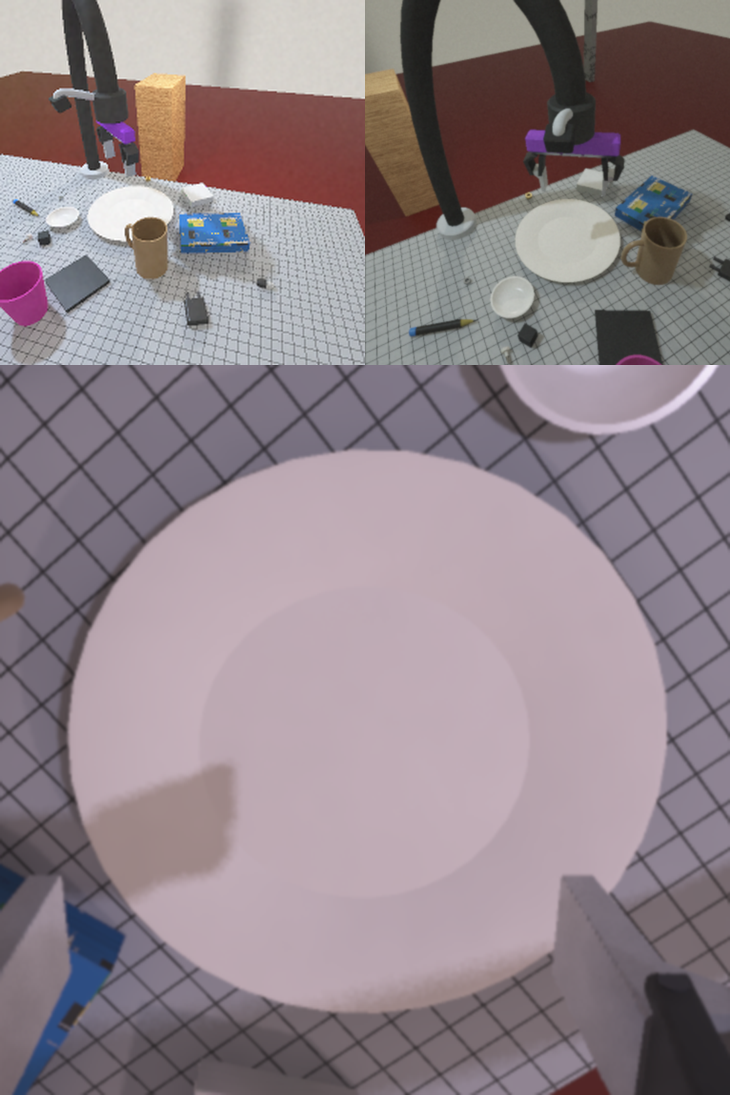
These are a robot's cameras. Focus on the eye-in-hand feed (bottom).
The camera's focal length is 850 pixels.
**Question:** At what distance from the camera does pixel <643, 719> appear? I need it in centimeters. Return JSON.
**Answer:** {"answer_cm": 33.0}

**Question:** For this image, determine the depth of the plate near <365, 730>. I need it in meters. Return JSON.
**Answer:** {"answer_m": 0.337}

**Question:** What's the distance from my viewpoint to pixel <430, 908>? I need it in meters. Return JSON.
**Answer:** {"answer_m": 0.361}

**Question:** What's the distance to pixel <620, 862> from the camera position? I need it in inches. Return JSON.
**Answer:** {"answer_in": 13.7}

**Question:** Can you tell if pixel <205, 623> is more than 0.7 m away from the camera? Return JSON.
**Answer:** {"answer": false}

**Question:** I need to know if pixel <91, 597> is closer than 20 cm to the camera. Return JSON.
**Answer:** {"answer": false}

